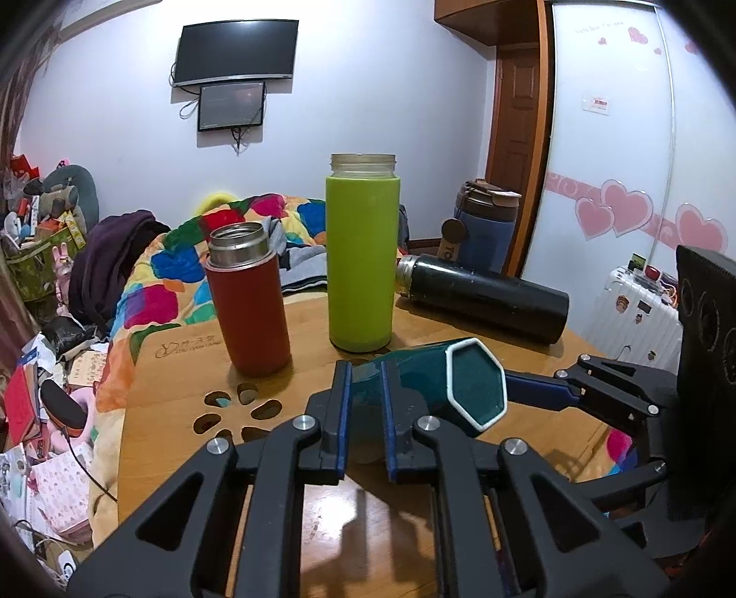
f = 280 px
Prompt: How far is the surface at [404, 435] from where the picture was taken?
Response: 7.7 centimetres.

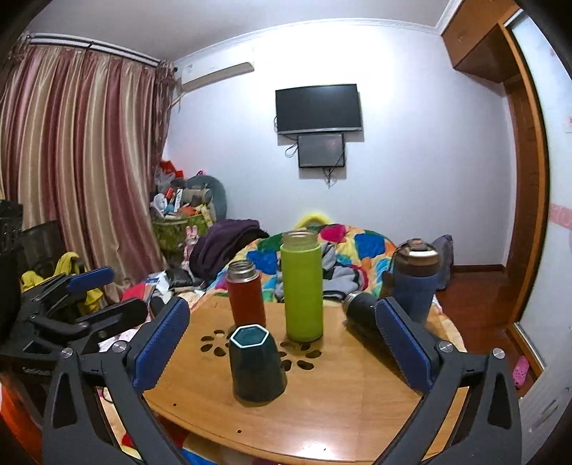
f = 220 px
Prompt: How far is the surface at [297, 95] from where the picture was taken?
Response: 168.0 centimetres.

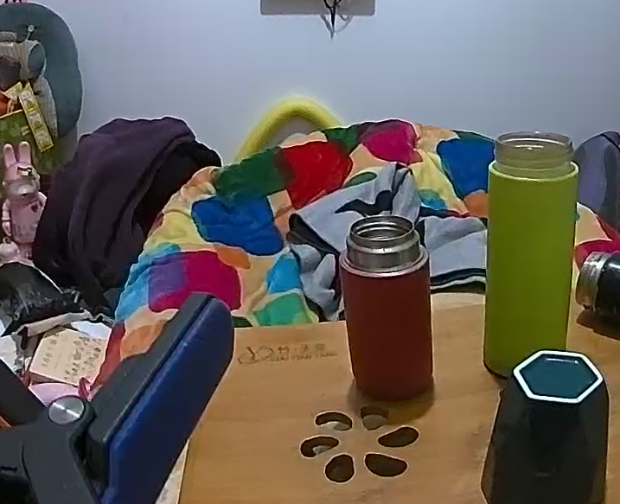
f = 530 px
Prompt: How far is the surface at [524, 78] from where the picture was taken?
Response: 190.3 centimetres.

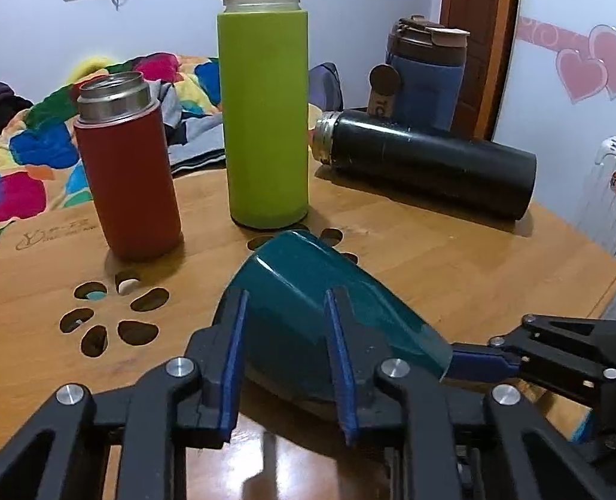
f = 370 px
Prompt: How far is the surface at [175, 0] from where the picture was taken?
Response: 140.4 centimetres.

